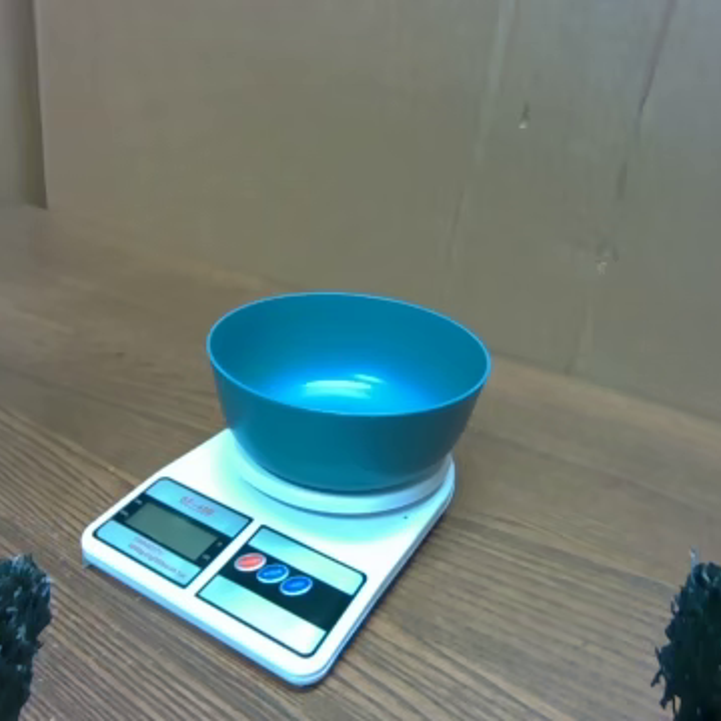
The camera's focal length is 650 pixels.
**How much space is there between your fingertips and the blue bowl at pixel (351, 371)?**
372 millimeters

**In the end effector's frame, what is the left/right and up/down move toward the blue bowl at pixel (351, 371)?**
left: 12 millimeters / down: 131 millimeters

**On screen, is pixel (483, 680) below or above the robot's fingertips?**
below

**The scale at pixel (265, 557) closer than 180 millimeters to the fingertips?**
no

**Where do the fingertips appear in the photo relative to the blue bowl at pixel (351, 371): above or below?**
below

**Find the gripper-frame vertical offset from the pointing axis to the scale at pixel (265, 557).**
down: 163 millimeters

